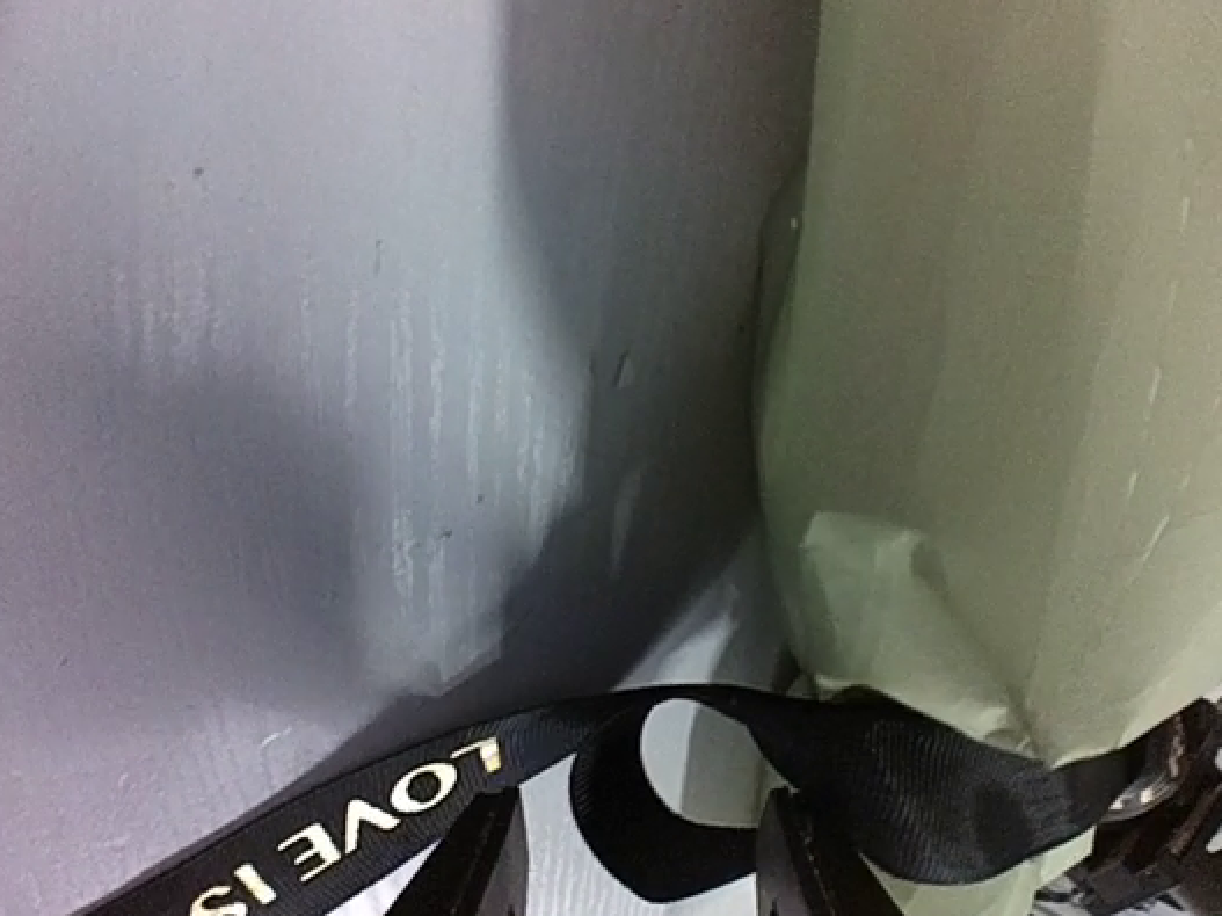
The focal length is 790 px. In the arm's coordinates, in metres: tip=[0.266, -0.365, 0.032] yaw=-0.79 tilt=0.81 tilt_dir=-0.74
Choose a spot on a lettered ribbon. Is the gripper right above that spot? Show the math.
Lettered ribbon: at (928, 784)
Where the gripper would land: (529, 725)
Offset right in the image: about 0.025 m
Offset up in the image: about 0.004 m
Image right, in the arm's axes = (cos(yaw), sin(yaw)) = (cos(-0.79), sin(-0.79)) = (0.704, -0.710)
Image up, in the arm's axes = (-sin(yaw), cos(yaw)) = (0.710, 0.704)
Move = offset right * image right + offset up * image up = 0.025 * (0.704, -0.710) + 0.004 * (0.710, 0.704) = (0.020, -0.015) m
Target = tip + move = (0.266, -0.365) + (0.020, -0.015) = (0.286, -0.380) m
Distance to move = sqrt(0.020^2 + (-0.015)^2) = 0.025 m
Lined up (within 0.02 m)? 0.025 >= 0.02, so no
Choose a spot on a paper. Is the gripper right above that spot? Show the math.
Paper: at (1090, 344)
Where the gripper would land: (529, 725)
Offset right in the image: about 0.019 m
Offset up in the image: about 0.067 m
Image right, in the arm's axes = (cos(yaw), sin(yaw)) = (cos(-0.79), sin(-0.79)) = (0.704, -0.710)
Image up, in the arm's axes = (-sin(yaw), cos(yaw)) = (0.710, 0.704)
Move = offset right * image right + offset up * image up = 0.019 * (0.704, -0.710) + 0.067 * (0.710, 0.704) = (0.061, 0.034) m
Target = tip + move = (0.266, -0.365) + (0.061, 0.034) = (0.327, -0.331) m
Distance to move = sqrt(0.061^2 + 0.034^2) = 0.070 m
Lined up (within 0.02 m)? 0.070 >= 0.02, so no
